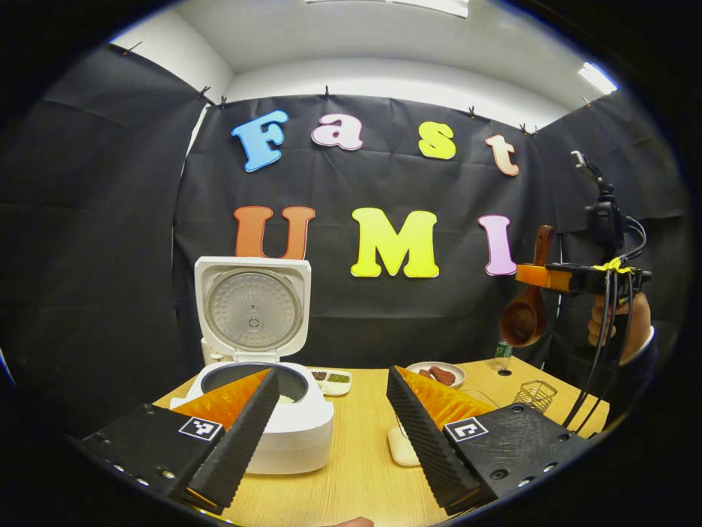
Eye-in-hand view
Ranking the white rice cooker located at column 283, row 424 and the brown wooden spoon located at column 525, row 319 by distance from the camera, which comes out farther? the brown wooden spoon
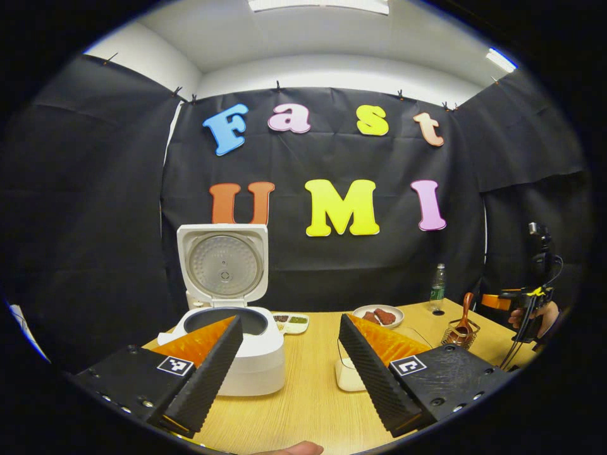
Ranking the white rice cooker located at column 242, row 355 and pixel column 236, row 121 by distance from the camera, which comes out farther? pixel column 236, row 121
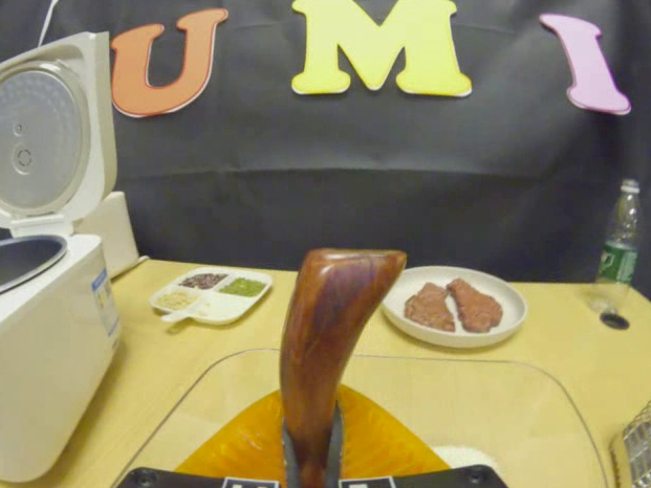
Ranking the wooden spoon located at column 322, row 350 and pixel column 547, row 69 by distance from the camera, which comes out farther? pixel column 547, row 69
